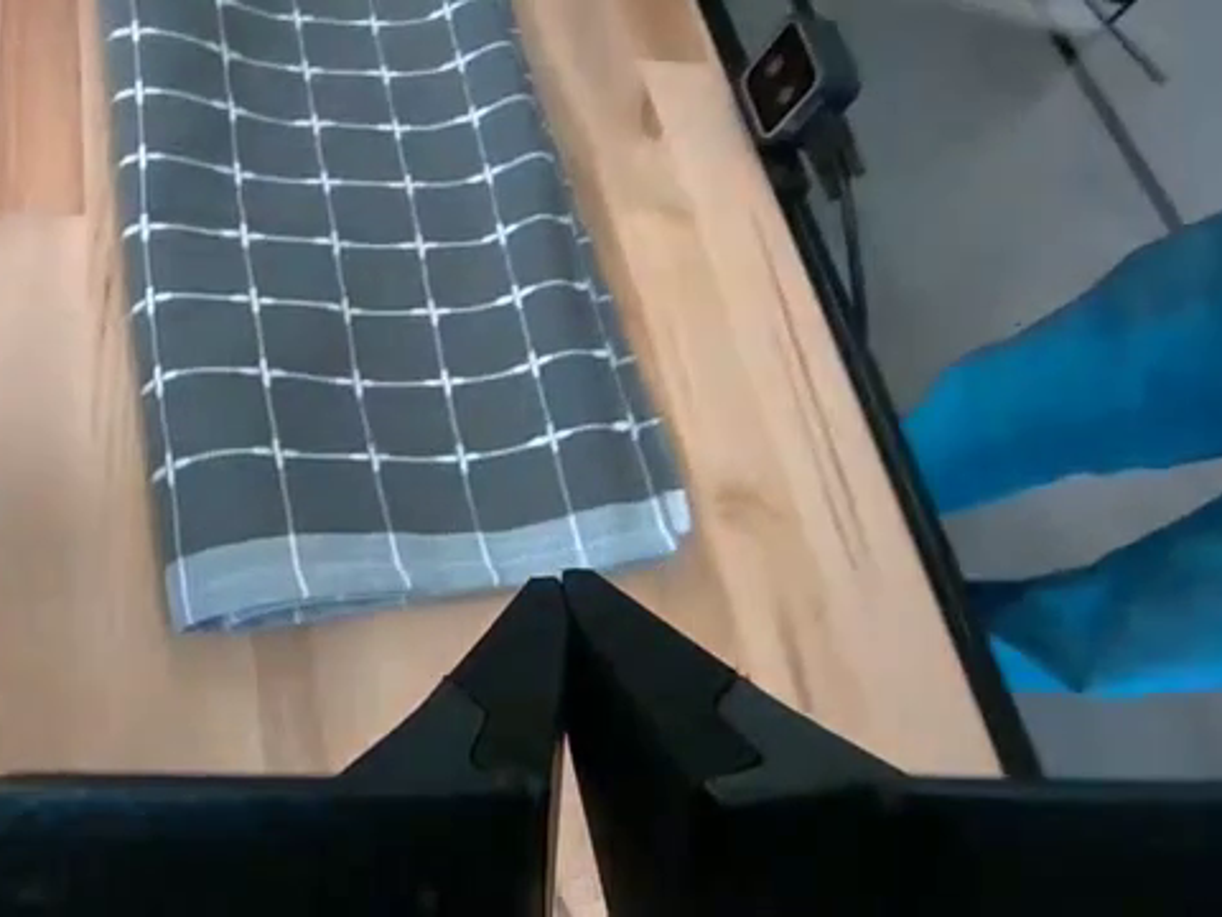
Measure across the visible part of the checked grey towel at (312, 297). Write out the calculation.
Physical size ≈ 18.4 cm
Opposite edges: (133, 320), (591, 263)
Apparent size = √((591 - 133)² + (320 - 263)²) = 462 px
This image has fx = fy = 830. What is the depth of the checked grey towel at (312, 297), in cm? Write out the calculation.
Distance = focal length · physical size / apparent size = 830 · 18.4 / 462 = 33.1 cm
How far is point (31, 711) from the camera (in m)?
0.24
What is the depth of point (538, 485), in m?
0.31
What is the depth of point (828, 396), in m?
0.37
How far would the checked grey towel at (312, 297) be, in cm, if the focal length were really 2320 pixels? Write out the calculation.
Distance = focal length · physical size / apparent size = 2320 · 18.4 / 462 = 92.4 cm
